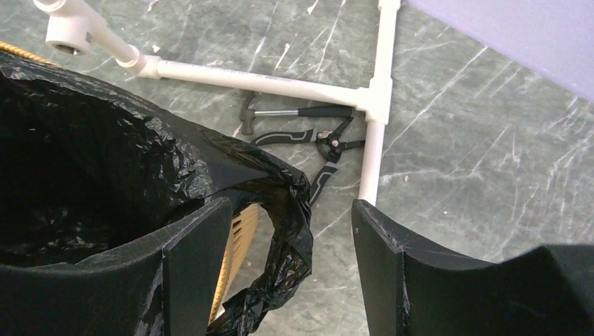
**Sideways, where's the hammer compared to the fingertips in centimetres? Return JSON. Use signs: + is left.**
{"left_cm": -5.1}

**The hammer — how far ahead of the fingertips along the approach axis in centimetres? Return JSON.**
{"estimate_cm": 27.7}

